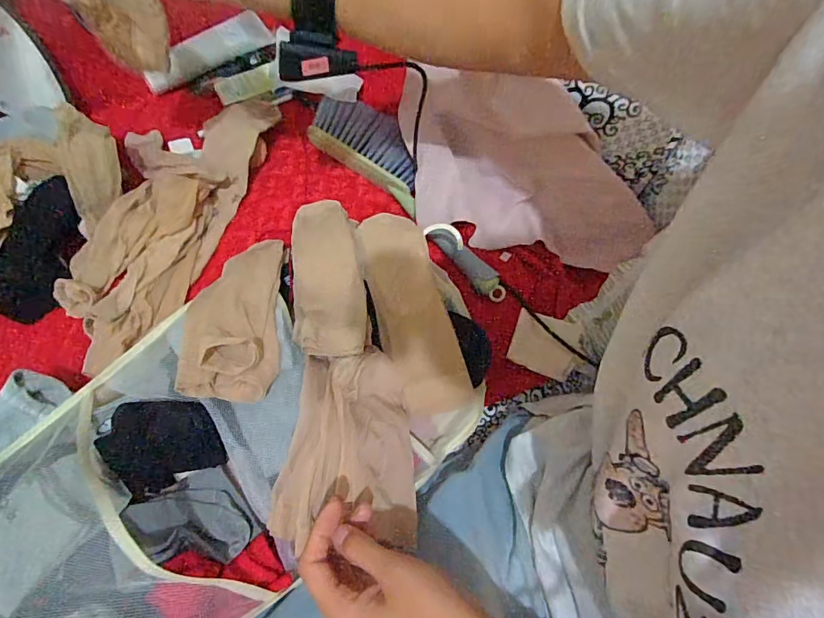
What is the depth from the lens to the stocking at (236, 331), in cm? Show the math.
Edge pixels: (265, 240), (244, 403)
Physical size across the view ≈ 17.6 cm
Apparent size = √((265 − 244)² + (403 − 240)²) = 164 px
Focal length ≈ 430 px
Distance = focal length × physical size ÷ apparent size = 430 × 17.6 ÷ 164 = 46.1 cm
